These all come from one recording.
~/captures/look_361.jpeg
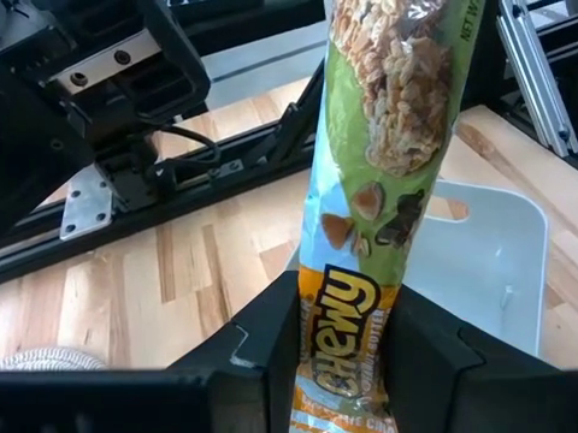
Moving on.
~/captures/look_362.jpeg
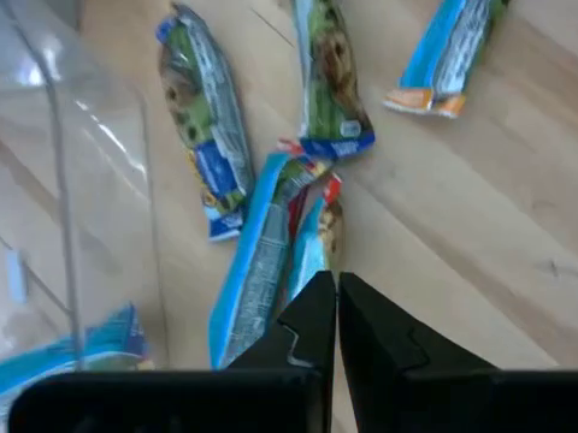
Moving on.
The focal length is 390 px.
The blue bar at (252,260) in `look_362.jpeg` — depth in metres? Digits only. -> 0.191
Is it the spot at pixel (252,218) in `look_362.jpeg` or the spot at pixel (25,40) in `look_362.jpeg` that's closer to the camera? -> spot at pixel (252,218) in `look_362.jpeg`
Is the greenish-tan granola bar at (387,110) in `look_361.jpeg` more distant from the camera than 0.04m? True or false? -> True
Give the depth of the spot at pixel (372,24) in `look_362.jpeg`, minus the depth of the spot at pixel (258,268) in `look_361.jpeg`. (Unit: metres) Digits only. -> -0.107
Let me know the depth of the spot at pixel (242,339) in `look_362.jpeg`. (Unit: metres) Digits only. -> 0.194
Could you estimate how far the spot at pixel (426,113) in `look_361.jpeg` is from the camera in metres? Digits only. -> 0.069
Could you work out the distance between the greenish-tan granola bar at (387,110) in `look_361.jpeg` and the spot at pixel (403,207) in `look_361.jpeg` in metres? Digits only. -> 0.019
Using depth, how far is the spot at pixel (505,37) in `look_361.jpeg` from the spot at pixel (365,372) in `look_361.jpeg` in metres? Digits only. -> 0.368
